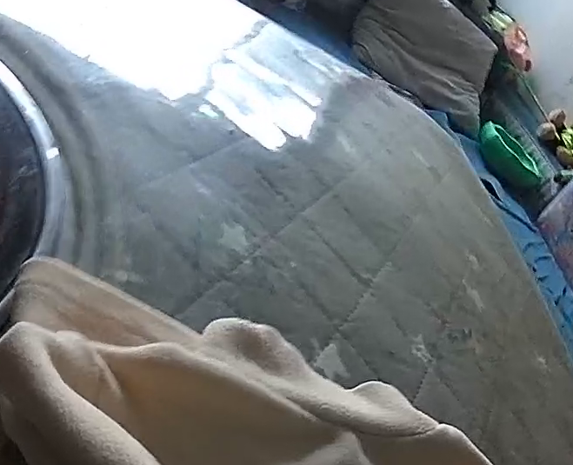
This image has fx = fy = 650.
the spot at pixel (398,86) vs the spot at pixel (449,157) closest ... spot at pixel (449,157)
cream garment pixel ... (264,429)
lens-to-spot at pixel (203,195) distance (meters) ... 0.32
